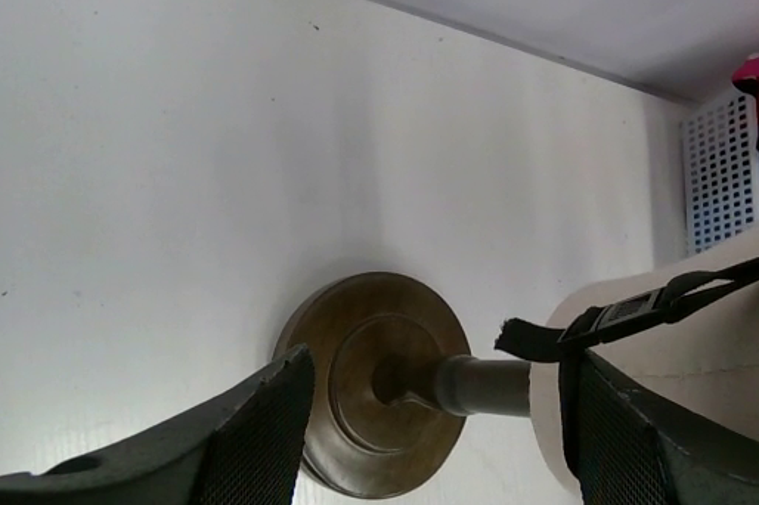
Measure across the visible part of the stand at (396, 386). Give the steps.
Physical size ≈ 15.0 cm
Endpoints: (331, 285), (444, 460)
Apparent size = √((444 - 331)² + (460 - 285)²) = 208 px
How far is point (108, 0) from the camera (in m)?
0.33
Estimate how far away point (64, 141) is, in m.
0.31
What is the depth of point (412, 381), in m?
0.36
